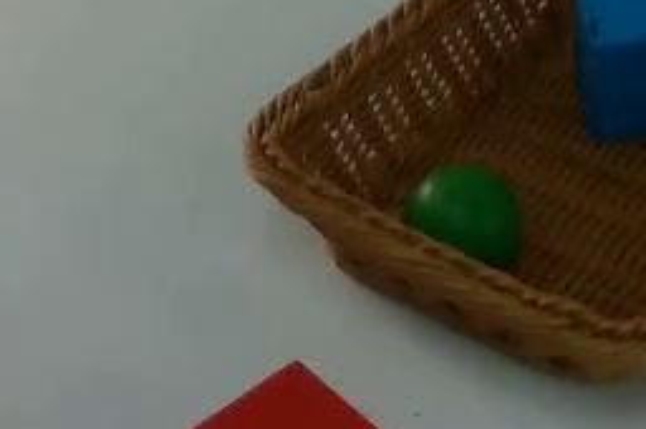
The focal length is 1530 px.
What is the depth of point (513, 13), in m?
0.674
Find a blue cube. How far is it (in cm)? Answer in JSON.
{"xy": [644, 34], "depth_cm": 60.1}
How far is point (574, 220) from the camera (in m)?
0.609
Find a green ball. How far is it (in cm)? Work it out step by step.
Location: (465, 208)
Opposite edges: (423, 185), (518, 232)
Apparent size = √((518 - 423)² + (232 - 185)²) = 106 px
Actual size ≈ 3.9 cm
Depth = focal length × actual size / apparent size = 1530 × 3.9 / 106 = 56.3 cm
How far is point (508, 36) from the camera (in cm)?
67.4
